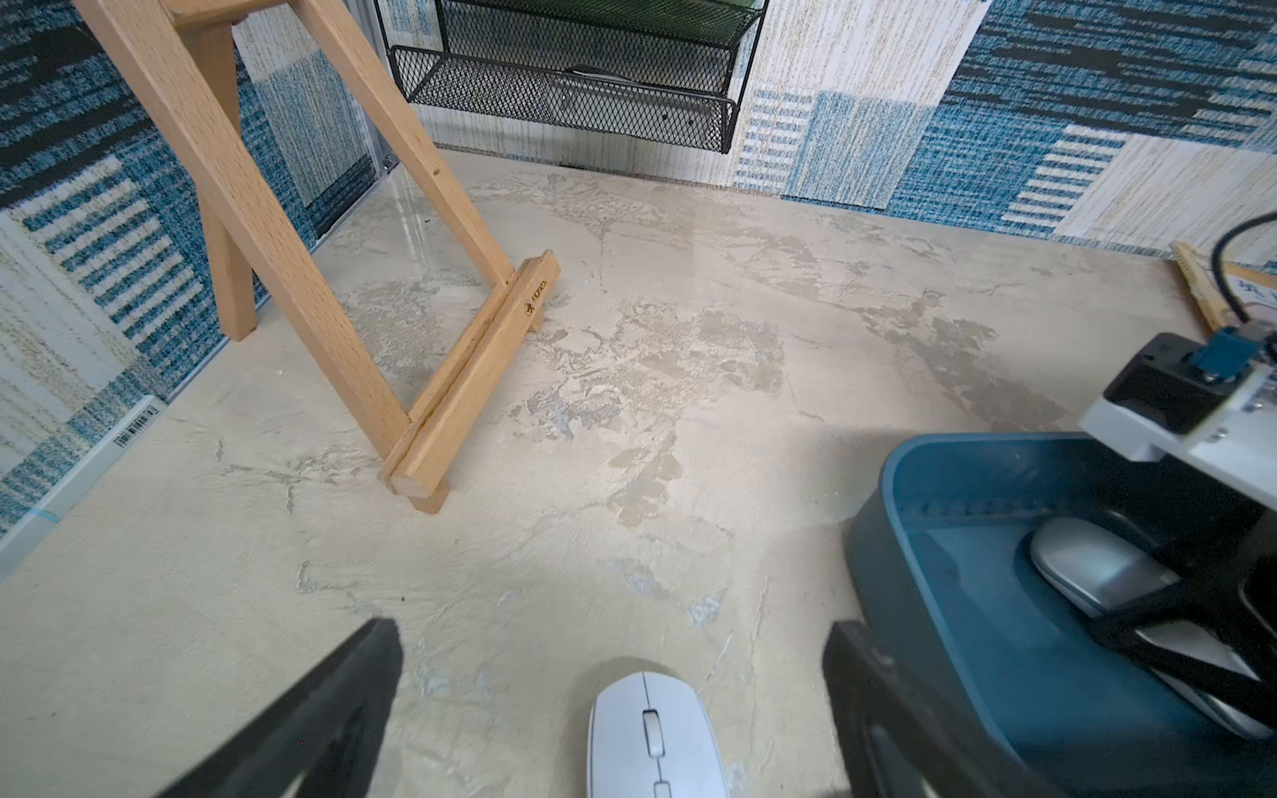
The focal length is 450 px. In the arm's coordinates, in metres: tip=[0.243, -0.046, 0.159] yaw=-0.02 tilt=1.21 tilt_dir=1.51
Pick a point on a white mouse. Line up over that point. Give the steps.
White mouse: pixel (653, 733)
Where the gripper would land: (588, 728)
Error right in the image: about 0.026 m
Error up in the image: about -0.002 m
Image right, in the arm's axes = (cos(yaw), sin(yaw)) = (cos(-0.02), sin(-0.02)) = (1.000, -0.020)
Image up, in the arm's axes = (-sin(yaw), cos(yaw)) = (0.020, 1.000)
Move = error right * image right + error up * image up = 0.026 * (1.000, -0.020) + (-0.002) * (0.020, 1.000) = (0.026, -0.003) m
Goal = tip + move = (0.243, -0.046) + (0.026, -0.003) = (0.269, -0.049) m
Distance to move = sqrt(0.026^2 + (-0.003)^2) = 0.026 m
Lined up before the move (within 0.02 m)? 0.026 >= 0.02, so no
